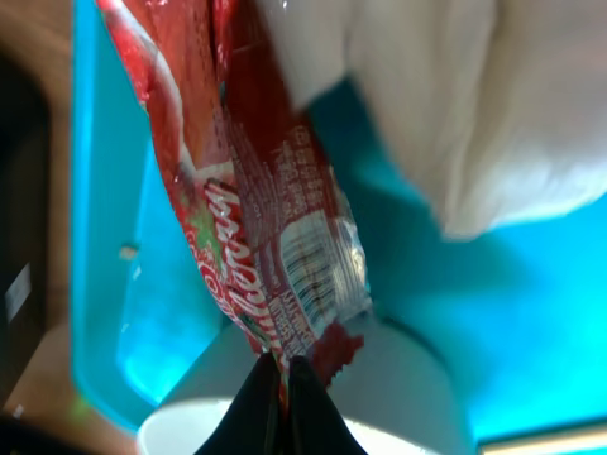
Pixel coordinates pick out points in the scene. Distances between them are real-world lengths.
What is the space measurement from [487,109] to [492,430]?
0.152m

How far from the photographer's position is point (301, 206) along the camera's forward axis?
8.9 centimetres

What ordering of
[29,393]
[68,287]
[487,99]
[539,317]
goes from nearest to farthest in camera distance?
[487,99]
[539,317]
[68,287]
[29,393]

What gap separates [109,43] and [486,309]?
129 mm

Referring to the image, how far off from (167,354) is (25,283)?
0.224 feet

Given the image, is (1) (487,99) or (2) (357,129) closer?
(1) (487,99)

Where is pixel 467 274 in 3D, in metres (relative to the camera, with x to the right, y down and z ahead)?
(0.049, 0.014, 0.124)

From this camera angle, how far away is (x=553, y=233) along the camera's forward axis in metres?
0.110

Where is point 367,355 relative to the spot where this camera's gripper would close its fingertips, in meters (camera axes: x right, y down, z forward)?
(0.024, 0.004, 0.029)

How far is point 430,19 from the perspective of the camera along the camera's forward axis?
64 mm

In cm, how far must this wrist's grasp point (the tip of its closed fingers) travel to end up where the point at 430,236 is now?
5.7

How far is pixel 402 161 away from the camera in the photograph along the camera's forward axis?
0.252 feet

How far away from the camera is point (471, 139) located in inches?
2.73

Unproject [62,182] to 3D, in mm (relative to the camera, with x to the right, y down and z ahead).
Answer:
(-86, -16, 141)

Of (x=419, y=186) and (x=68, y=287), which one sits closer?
(x=419, y=186)

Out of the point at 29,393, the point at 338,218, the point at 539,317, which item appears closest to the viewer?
the point at 338,218

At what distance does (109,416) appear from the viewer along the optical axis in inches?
8.31

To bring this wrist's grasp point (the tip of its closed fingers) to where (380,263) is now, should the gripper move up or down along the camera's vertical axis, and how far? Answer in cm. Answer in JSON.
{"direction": "up", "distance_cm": 2.3}

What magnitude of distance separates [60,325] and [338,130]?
18.1cm

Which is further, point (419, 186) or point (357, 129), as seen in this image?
point (357, 129)

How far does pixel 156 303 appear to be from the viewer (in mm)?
168

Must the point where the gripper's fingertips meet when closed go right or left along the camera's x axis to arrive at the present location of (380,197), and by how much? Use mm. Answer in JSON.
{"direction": "right", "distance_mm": 26}

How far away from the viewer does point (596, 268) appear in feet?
0.374

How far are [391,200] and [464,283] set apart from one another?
0.121 feet

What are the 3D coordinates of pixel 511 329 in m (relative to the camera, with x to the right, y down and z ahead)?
(0.066, 0.032, 0.133)

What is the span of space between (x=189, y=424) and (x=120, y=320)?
3.08 inches

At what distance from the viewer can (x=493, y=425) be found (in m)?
0.167
